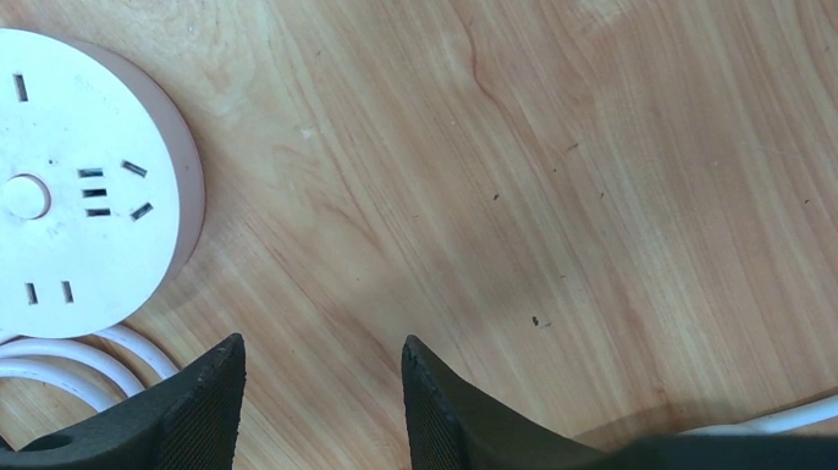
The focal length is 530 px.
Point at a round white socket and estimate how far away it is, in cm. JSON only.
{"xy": [37, 162], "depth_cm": 16.5}
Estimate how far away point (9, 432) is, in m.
0.231
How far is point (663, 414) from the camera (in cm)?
22.1
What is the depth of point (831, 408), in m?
0.211
